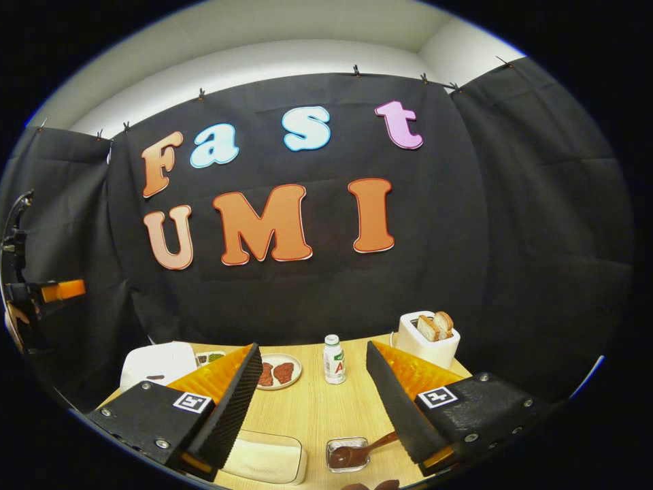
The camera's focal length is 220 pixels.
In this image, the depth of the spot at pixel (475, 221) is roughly 79.4 cm.
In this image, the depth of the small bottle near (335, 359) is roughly 49.4 cm.
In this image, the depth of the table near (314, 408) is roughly 40.7 cm.
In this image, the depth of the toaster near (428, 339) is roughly 45.9 cm.
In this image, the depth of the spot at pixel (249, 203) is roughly 76.1 cm.
